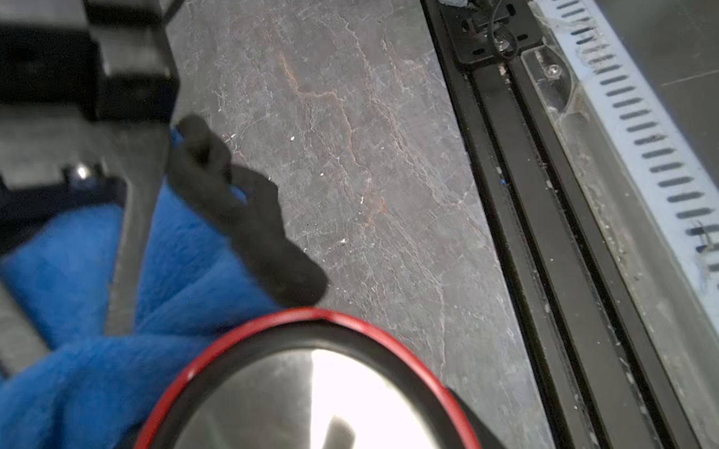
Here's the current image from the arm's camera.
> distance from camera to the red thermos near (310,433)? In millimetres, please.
The red thermos near (310,433) sits about 67 mm away.
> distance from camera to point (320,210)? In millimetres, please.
Point (320,210) sits about 334 mm away.
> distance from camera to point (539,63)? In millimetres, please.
Point (539,63) sits about 335 mm away.
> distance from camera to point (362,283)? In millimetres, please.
Point (362,283) sits about 301 mm away.
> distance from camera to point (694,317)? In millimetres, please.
Point (694,317) sits about 250 mm away.
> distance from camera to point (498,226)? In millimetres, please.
Point (498,226) sits about 297 mm away.
